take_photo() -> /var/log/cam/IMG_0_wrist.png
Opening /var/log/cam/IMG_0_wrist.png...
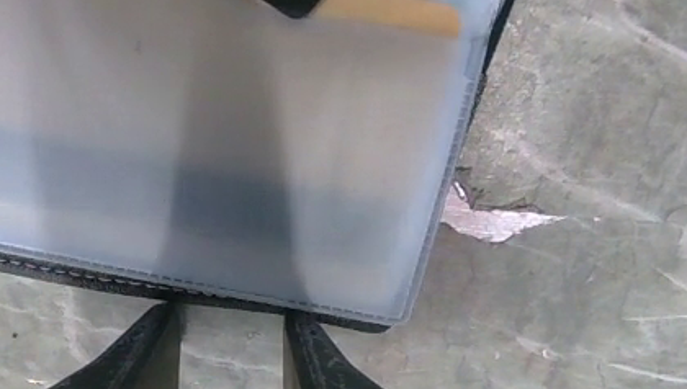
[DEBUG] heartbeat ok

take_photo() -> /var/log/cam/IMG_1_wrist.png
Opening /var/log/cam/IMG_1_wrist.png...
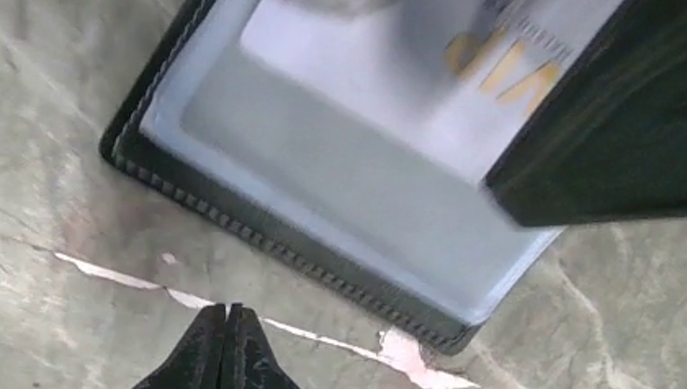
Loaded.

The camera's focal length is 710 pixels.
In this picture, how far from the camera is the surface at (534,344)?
around 19.5 centimetres
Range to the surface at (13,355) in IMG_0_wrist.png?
around 14.8 centimetres
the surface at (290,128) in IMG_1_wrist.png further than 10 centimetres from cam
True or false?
true
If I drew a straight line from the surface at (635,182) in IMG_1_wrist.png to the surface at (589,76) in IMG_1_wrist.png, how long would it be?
around 2.0 centimetres
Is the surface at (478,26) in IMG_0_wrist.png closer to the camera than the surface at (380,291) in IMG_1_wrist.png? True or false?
true
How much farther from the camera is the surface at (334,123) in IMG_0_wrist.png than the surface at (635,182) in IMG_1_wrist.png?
2.4 centimetres
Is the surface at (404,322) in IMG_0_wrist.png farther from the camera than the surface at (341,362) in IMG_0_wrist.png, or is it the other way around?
the surface at (404,322) in IMG_0_wrist.png
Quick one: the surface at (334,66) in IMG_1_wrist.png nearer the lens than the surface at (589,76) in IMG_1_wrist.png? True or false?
false
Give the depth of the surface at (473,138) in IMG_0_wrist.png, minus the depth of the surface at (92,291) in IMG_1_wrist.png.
-2.4 centimetres
